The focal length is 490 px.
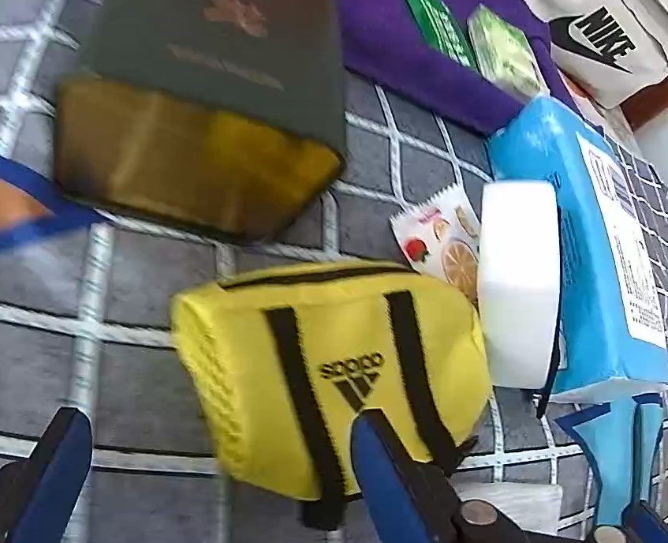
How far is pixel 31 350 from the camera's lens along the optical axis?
0.117m

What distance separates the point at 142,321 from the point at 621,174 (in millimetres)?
291

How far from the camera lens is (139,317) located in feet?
0.459

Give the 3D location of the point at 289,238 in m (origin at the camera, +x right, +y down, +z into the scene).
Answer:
(-0.016, -0.012, 0.181)

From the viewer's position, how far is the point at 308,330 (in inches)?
5.78

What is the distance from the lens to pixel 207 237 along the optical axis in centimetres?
16.3

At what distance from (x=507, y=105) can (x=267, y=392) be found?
225 mm

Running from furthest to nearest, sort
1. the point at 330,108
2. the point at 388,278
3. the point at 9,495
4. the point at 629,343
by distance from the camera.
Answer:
the point at 629,343
the point at 388,278
the point at 330,108
the point at 9,495

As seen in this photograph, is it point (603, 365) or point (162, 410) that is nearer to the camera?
point (162, 410)

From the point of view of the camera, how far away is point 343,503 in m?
0.127

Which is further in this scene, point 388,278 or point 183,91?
point 388,278

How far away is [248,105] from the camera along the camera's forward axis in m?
0.114

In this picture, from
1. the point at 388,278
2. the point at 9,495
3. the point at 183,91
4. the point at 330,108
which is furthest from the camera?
the point at 388,278

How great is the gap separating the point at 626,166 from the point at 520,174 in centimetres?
32.9

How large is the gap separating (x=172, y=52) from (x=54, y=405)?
10.1cm

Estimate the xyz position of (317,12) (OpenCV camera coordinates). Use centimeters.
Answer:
(-0.2, -8.8, 14.9)

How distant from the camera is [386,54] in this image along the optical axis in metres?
0.231

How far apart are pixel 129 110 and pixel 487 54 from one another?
0.294m

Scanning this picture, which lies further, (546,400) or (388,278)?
(546,400)

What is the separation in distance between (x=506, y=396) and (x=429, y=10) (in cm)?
26.3

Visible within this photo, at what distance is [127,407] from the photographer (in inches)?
4.99

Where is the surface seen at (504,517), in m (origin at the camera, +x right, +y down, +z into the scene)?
(0.033, 0.043, 0.077)

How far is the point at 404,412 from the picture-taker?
15.8 centimetres
